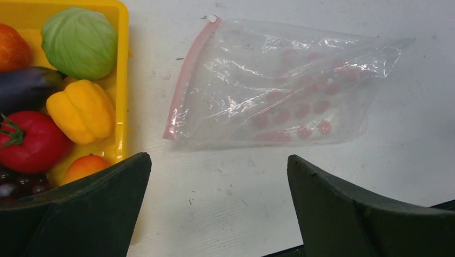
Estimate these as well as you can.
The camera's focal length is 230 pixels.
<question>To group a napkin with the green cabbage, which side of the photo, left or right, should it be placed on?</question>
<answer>left</answer>
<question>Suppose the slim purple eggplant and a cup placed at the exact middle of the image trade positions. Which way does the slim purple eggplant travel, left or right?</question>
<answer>right</answer>
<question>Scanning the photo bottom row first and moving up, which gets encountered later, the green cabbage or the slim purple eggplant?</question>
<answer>the green cabbage</answer>
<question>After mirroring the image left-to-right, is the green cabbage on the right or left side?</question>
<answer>right</answer>
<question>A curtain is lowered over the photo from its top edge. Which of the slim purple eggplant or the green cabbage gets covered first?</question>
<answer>the green cabbage</answer>
